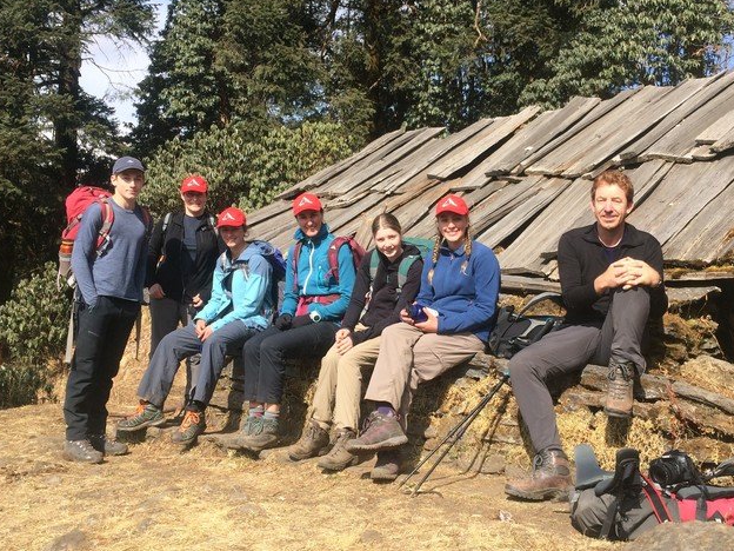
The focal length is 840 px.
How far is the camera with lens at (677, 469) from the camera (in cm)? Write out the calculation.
Opposite edges: (648, 473), (700, 473)
True span ≈ 25.3 cm
Apparent span = 700 − 648 = 52 px
Depth = focal length × true span ÷ apparent span = 840 × 25.3 ÷ 52 = 408.7 cm
